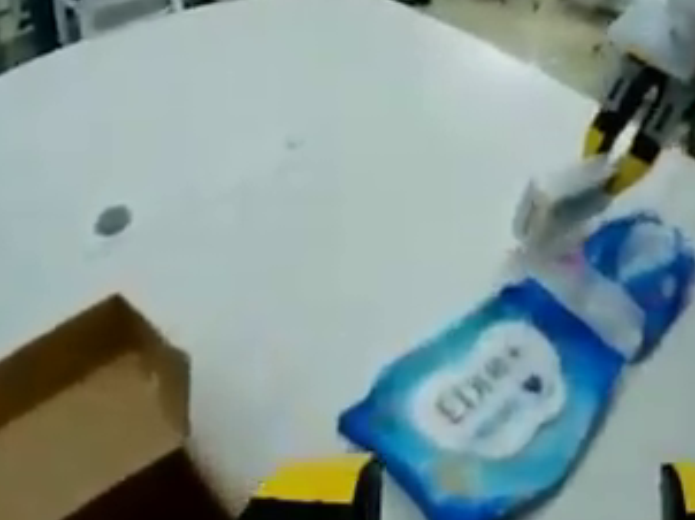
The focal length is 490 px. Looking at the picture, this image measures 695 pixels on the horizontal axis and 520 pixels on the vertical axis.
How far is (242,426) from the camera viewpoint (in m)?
0.312

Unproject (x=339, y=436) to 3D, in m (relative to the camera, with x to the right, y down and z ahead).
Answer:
(-0.011, 0.114, 0.308)

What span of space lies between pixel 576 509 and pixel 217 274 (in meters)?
0.325

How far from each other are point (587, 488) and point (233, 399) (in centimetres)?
24.8

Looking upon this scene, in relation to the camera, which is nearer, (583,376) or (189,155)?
(583,376)

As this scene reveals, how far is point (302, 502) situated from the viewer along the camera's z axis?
90mm

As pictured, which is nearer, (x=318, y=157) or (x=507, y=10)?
(x=318, y=157)

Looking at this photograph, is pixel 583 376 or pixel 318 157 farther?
pixel 318 157

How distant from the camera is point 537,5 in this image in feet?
11.974

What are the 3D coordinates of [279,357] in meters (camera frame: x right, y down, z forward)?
(-0.052, 0.070, 0.352)

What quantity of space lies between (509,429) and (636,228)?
22.9 centimetres

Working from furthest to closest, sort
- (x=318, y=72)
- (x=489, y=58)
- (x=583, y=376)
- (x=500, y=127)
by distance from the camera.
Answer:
(x=489, y=58)
(x=318, y=72)
(x=500, y=127)
(x=583, y=376)

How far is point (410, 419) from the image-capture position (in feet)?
0.913

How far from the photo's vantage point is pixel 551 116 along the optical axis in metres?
0.628

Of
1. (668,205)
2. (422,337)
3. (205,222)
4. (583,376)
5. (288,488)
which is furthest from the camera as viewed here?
(668,205)

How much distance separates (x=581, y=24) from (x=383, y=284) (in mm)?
4063

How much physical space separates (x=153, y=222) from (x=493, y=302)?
324 mm

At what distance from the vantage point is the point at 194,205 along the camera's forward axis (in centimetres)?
46.4

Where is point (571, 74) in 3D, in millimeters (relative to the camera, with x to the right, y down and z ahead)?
(1296, -1136, 2545)

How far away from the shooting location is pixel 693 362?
33.4cm

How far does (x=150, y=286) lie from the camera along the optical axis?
0.394 m

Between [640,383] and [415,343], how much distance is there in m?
0.184

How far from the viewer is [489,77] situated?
27.85 inches
